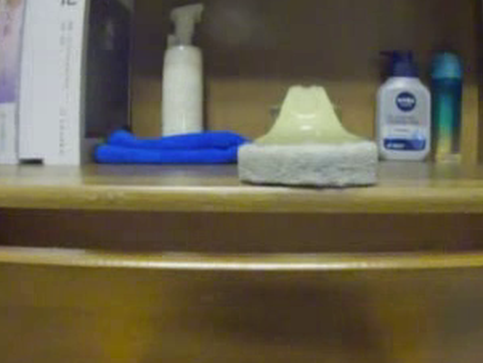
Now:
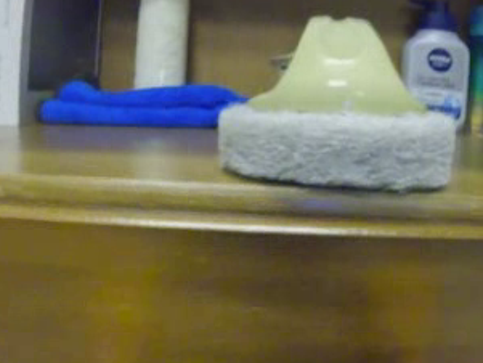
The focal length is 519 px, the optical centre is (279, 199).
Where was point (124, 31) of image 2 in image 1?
[151, 88]
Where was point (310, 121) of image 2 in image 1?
[289, 149]
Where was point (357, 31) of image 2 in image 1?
[317, 96]
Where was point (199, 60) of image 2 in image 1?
[213, 111]
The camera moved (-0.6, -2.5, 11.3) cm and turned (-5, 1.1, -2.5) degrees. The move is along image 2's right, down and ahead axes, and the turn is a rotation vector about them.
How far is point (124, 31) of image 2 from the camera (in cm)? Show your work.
In image 1: (151, 88)
Lens distortion: too large to triangulate
Estimated depth ≈ 45.1 cm
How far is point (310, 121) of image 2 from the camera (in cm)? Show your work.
In image 1: (289, 149)
Lens distortion: too large to triangulate
Estimated depth ≈ 13.7 cm
